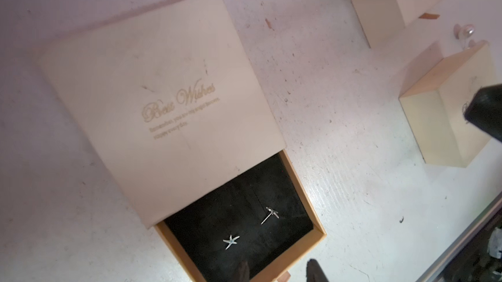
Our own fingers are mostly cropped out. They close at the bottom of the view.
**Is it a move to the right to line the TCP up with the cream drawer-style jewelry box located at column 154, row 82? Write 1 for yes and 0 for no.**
0

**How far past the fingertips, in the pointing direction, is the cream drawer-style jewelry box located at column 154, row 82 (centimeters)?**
4.6 centimeters

